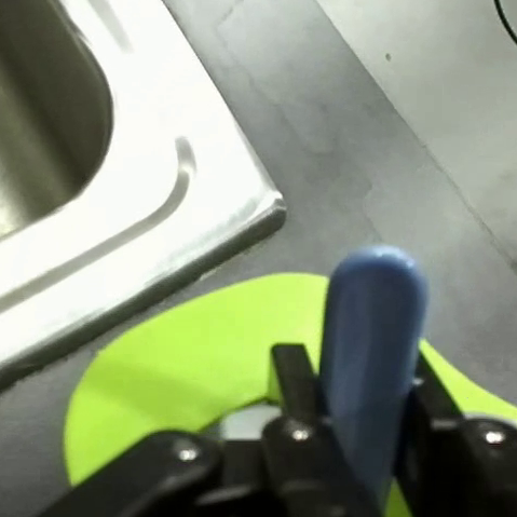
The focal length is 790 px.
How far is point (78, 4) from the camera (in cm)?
30.2
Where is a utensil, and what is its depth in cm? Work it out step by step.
Location: (373, 325)
Endpoints: (321, 365), (413, 380)
Span in the image = √((413 - 321)² + (380 - 365)²) = 93 px
Actual span ≈ 1.7 cm
Depth = focal length · actual span / span in the image = 790 · 1.7 / 93 = 14.4 cm
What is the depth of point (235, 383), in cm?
18.6
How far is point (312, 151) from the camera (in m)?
0.30
